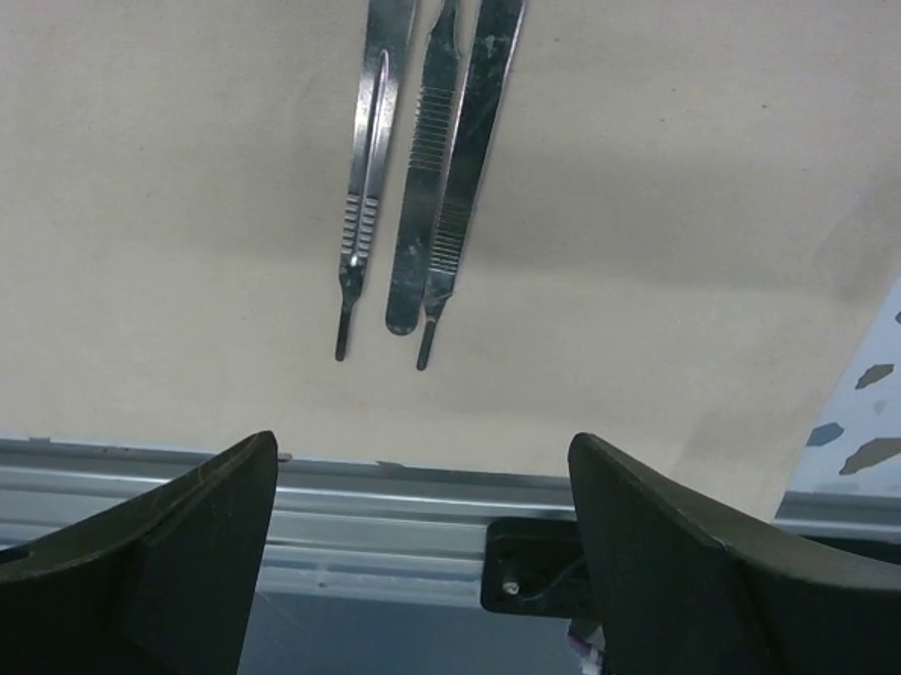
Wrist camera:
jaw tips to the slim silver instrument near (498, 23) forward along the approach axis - 3.1 inches.
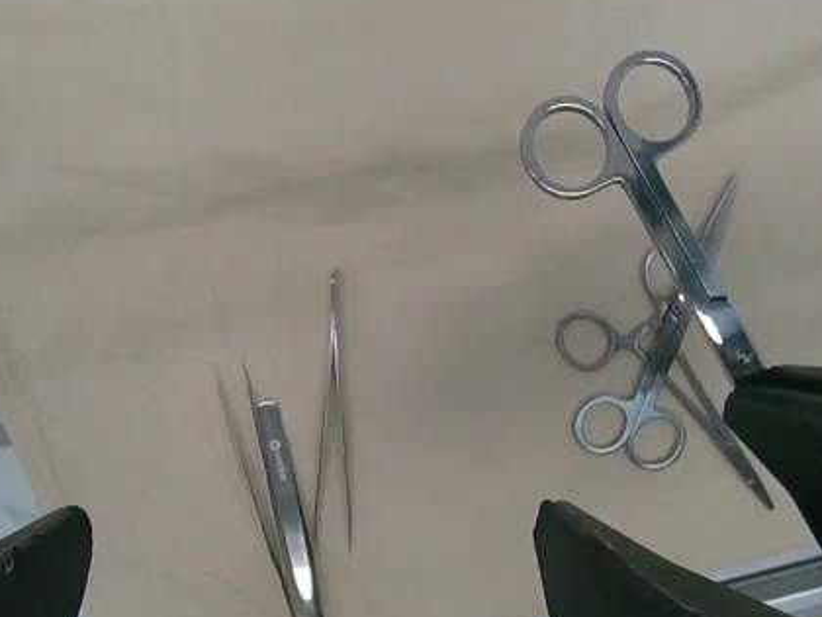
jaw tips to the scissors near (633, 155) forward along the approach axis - 4.1 inches.
